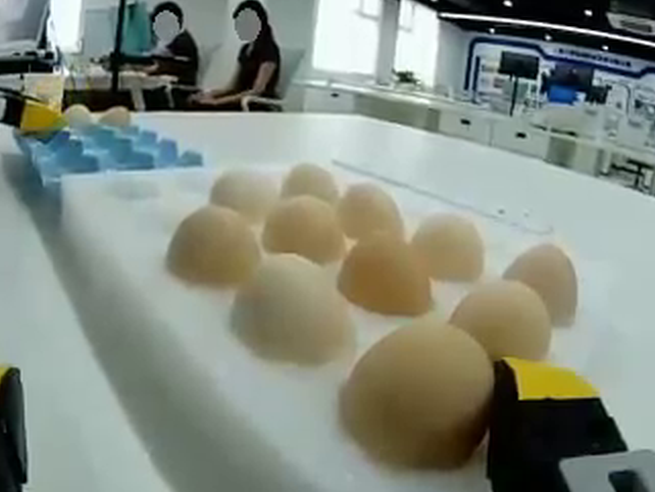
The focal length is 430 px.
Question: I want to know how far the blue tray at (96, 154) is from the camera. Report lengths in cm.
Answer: 29.2cm.

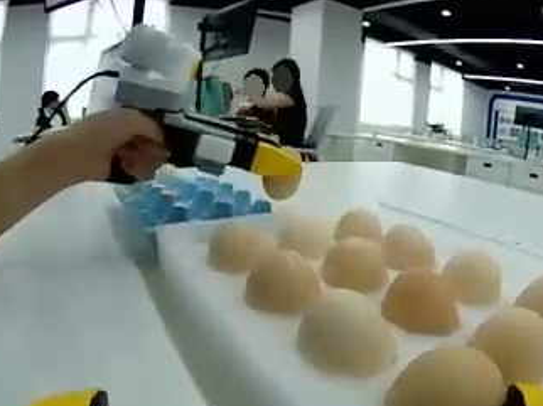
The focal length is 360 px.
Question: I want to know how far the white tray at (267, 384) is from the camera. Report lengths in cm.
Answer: 12.1cm.

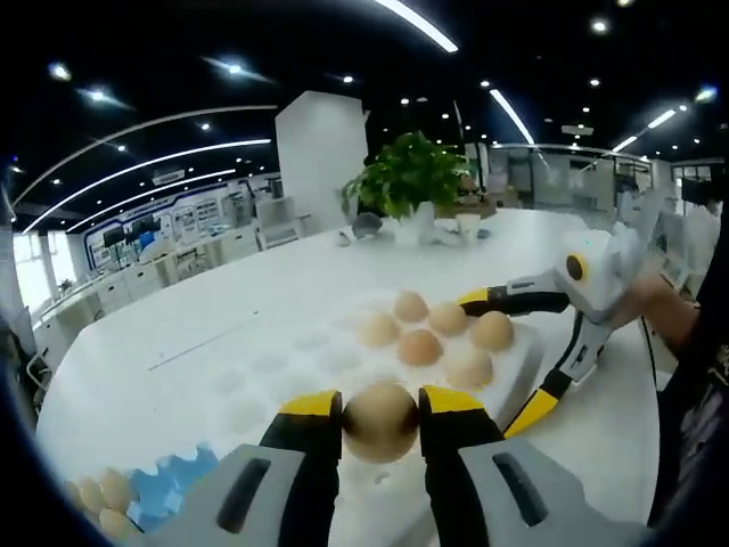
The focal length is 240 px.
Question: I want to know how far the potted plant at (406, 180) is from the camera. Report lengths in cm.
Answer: 58.6cm.

